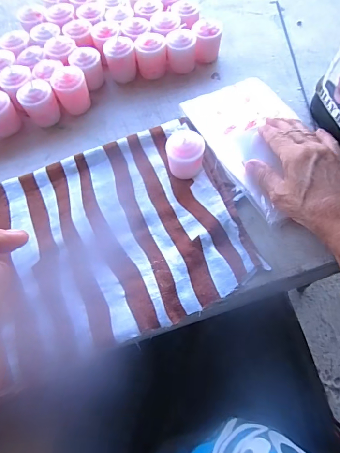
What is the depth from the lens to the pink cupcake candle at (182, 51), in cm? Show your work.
Edges: (181, 28), (181, 74)
Real size across the view ≈ 5.9 cm
Apparent size = 74 − 28 = 46 px
Focal length ≈ 330 px
Depth = focal length × real size / apparent size = 330 × 5.9 / 46 = 42.3 cm
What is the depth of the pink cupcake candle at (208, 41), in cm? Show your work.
Edges: (204, 18), (210, 63)
Real size across the view ≈ 6.0 cm
Apparent size = √((210 − 204)² + (63 − 18)²) = 45 px
Depth = focal length × real size / apparent size = 330 × 6.0 / 45 = 44.0 cm
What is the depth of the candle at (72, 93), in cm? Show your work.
Edges: (61, 67), (83, 113)
Real size across the view ≈ 6.1 cm
Apparent size = √((83 − 61)² + (113 − 67)²) = 51 px
Depth = focal length × real size / apparent size = 330 × 6.1 / 51 = 39.5 cm
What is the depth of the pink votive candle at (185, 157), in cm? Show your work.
Edges: (185, 128), (185, 180)
Real size across the view ≈ 5.3 cm
Apparent size = 180 − 128 = 52 px
Depth = focal length × real size / apparent size = 330 × 5.3 / 52 = 33.6 cm
